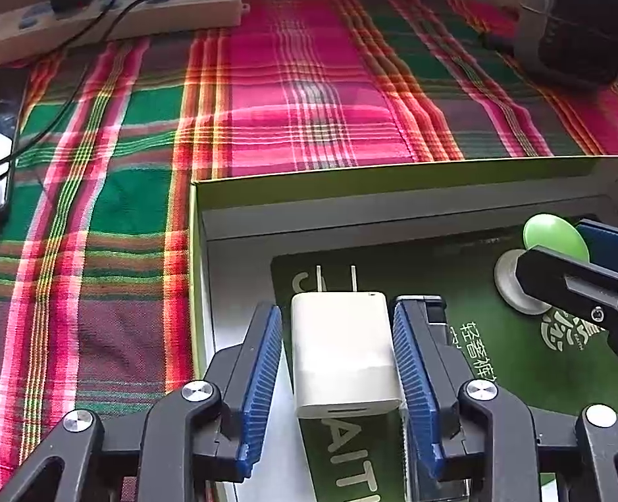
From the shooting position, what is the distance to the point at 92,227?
0.167 meters

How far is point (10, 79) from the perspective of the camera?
0.218m

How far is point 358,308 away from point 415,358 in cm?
4.3

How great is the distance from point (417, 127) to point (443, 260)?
9.6 centimetres

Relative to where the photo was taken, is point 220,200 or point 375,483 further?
point 220,200

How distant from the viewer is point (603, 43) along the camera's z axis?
24.6cm

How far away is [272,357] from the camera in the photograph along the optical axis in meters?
0.105

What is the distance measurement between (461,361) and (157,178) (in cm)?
15.8

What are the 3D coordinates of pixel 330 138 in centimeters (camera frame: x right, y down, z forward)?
(1.2, -6.1, 21.6)

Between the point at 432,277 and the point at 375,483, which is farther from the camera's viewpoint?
the point at 432,277

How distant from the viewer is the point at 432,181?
0.164m

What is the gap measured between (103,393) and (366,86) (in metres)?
0.232

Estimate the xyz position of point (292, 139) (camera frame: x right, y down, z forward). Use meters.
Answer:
(-0.009, -0.059, 0.212)

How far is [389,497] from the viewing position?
115mm

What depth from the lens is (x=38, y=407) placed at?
0.397 feet

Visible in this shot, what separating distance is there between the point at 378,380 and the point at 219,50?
0.819 feet

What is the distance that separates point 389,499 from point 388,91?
0.233m

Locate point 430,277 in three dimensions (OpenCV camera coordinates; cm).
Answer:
(5.1, 1.2, 16.6)

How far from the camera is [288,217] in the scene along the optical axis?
16.4cm

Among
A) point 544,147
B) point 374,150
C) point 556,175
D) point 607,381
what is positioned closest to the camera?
point 607,381

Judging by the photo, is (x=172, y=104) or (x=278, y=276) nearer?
(x=278, y=276)

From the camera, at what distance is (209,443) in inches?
2.86

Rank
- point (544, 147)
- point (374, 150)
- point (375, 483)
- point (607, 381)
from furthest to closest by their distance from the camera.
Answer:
point (544, 147)
point (374, 150)
point (607, 381)
point (375, 483)
